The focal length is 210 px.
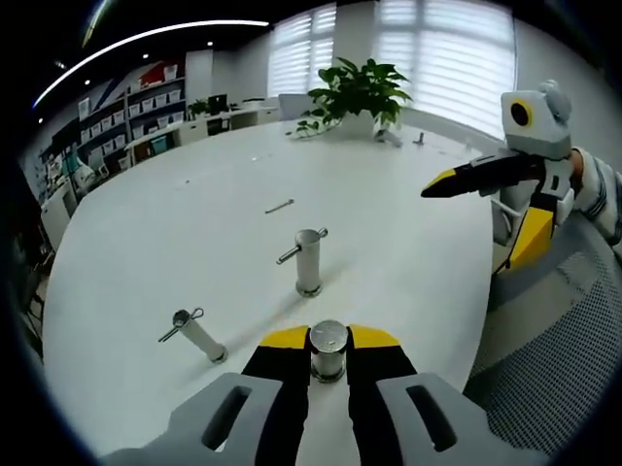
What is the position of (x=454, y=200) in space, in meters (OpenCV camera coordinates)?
(0.285, -0.083, 0.389)

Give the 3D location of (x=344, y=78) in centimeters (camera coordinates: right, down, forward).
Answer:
(7.7, -64.8, 65.0)

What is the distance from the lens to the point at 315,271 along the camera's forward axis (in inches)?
6.92

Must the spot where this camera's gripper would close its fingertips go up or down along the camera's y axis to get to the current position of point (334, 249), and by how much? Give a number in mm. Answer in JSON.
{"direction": "up", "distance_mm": 44}

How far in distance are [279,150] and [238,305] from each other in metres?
0.51

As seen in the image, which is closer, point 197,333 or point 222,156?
point 197,333

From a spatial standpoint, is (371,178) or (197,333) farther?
(371,178)

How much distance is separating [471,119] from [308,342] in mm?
2443

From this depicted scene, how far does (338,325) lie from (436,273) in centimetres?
17.2

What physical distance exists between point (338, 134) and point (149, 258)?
0.80 m

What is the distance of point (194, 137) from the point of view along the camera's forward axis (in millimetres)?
2044

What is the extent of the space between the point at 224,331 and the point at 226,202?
236 mm

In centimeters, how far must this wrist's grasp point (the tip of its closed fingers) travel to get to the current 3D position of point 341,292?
8.3

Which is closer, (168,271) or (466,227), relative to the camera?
(168,271)

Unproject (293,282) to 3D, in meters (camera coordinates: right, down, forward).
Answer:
(-0.032, 0.046, 0.204)

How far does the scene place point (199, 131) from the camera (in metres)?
2.04

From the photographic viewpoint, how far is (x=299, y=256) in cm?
16.1

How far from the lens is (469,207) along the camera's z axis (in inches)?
14.63

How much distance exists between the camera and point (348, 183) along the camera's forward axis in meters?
0.39

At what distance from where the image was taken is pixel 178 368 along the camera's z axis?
0.379 feet

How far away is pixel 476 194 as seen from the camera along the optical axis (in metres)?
0.44

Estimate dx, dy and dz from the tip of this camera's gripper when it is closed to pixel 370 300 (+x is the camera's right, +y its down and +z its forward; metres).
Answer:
(0.041, 0.003, 0.076)

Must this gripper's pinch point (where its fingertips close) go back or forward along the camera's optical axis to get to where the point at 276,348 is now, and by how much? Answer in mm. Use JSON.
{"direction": "back", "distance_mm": 32}

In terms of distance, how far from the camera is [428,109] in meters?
1.75

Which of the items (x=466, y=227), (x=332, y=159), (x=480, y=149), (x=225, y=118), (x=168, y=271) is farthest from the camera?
(x=225, y=118)

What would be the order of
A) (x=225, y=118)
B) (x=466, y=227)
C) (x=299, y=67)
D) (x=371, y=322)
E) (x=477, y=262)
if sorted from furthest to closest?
(x=225, y=118), (x=299, y=67), (x=466, y=227), (x=477, y=262), (x=371, y=322)

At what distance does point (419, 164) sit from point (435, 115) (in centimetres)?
182.4
